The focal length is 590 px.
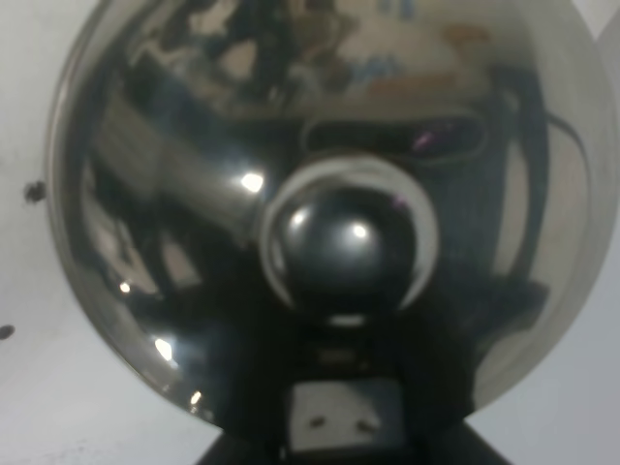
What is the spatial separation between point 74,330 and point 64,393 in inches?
2.14

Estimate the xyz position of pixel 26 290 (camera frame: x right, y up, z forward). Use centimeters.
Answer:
(-11.5, -2.3, 24.0)

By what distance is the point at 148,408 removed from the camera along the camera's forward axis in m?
0.362

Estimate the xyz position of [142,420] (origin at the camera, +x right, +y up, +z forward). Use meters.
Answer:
(-0.105, -0.116, 0.370)

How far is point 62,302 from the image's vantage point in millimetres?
256

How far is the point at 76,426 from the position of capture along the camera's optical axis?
1.105 ft

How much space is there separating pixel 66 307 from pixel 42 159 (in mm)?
91

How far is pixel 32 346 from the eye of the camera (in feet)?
0.880

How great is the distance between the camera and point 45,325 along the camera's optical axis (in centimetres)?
26.1

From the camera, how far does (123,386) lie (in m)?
0.330

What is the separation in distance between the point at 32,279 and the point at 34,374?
0.232 ft

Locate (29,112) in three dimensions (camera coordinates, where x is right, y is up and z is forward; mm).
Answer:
(-86, 37, 181)

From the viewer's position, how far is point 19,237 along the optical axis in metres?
0.217

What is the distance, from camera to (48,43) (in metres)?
0.168

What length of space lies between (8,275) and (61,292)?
26mm

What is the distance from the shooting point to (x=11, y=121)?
180mm
